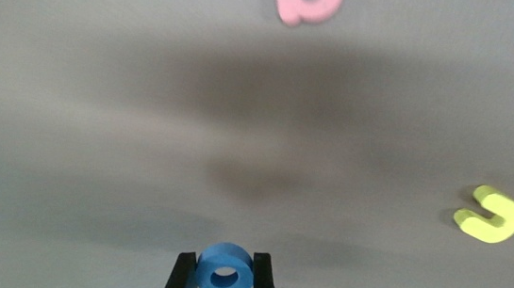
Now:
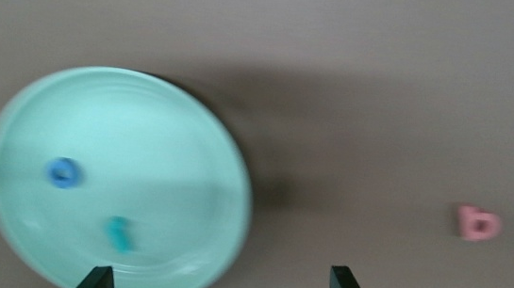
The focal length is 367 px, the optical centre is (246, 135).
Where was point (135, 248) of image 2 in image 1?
out of view
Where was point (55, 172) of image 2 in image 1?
out of view
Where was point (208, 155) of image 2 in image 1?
out of view
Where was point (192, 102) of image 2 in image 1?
out of view
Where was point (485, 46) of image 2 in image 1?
out of view
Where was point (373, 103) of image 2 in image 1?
out of view
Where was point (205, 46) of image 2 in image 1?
out of view
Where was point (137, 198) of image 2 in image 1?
out of view
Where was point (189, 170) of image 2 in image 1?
out of view
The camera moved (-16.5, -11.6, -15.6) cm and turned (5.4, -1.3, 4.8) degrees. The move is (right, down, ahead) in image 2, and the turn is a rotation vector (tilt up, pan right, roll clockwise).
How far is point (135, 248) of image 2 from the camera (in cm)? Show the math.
In image 1: out of view, so can't triangulate
Estimated depth ≈ 30.9 cm
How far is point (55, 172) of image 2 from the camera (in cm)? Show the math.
In image 1: out of view, so can't triangulate
Estimated depth ≈ 29.0 cm
